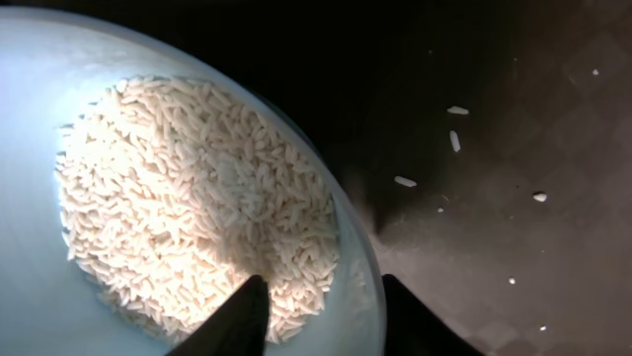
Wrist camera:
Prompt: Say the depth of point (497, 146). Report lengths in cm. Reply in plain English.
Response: Measured from the camera, point (497, 146) is 9.4 centimetres away.

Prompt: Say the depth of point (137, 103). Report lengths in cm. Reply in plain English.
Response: Measured from the camera, point (137, 103) is 9.4 centimetres away.

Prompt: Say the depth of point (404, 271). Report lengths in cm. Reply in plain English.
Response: Measured from the camera, point (404, 271) is 11.4 centimetres away.

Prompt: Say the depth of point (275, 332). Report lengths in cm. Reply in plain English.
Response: Measured from the camera, point (275, 332) is 10.9 centimetres away.

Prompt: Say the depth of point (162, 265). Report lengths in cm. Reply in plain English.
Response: Measured from the camera, point (162, 265) is 10.7 centimetres away.

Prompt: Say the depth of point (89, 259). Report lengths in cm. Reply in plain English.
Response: Measured from the camera, point (89, 259) is 11.3 centimetres away.

